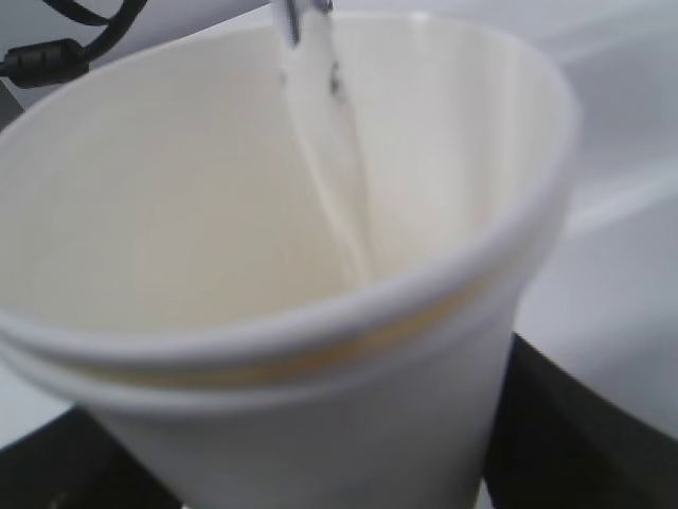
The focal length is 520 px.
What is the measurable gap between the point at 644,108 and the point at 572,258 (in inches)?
4.45

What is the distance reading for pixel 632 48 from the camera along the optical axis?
0.318 meters

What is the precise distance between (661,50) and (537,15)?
0.361ft

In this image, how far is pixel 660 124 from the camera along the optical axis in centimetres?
25.7

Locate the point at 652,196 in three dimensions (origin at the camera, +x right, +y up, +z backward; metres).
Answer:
(0.132, 0.016, -0.223)

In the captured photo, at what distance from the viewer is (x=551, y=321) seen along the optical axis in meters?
0.192

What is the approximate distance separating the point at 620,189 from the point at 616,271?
50 millimetres

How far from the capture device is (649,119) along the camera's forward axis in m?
0.263

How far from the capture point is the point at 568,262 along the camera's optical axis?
0.210m

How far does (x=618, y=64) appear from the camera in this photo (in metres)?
0.309

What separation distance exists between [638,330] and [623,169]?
93 millimetres

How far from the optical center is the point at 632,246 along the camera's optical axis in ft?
0.679

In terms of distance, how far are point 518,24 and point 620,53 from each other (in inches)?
3.63

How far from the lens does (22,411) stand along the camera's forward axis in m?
0.238

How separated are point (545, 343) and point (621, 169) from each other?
0.345 feet

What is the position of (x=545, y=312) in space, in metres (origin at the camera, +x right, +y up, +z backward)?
(0.076, -0.029, -0.196)

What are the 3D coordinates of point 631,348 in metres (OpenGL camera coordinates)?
(0.097, -0.038, -0.176)

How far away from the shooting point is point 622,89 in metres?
0.289
